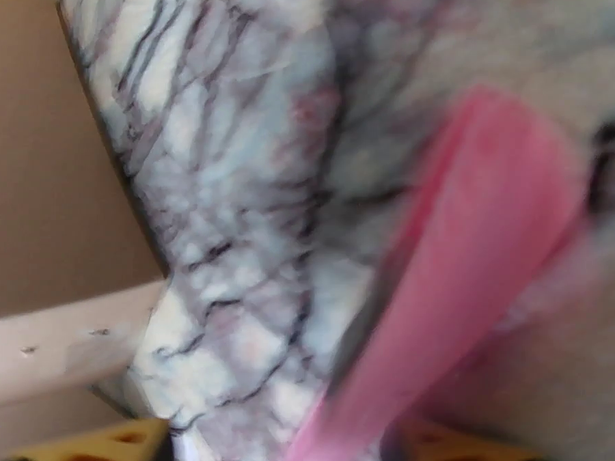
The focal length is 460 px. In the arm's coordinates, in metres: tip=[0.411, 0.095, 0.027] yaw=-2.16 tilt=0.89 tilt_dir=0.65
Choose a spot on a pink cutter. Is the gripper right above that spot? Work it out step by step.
Pink cutter: at (468, 230)
Going straight down, the gripper lands at: (345, 370)
Offset right in the picture ≈ 0.024 m
Offset up in the picture ≈ 0.041 m
Picture right, in the arm's axes = (cos(yaw), sin(yaw)) = (cos(-2.16), sin(-2.16)) = (-0.556, -0.831)
Picture up, in the arm's axes = (-sin(yaw), cos(yaw)) = (0.831, -0.556)
Move = offset right * picture right + offset up * picture up = 0.024 * (-0.556, -0.831) + 0.041 * (0.831, -0.556) = (0.021, -0.043) m
Target = tip + move = (0.411, 0.095) + (0.021, -0.043) = (0.432, 0.052) m
Length of the move = sqrt(0.021^2 + (-0.043)^2) = 0.048 m
Lined up (within 0.02 m)? 0.048 >= 0.02, so no
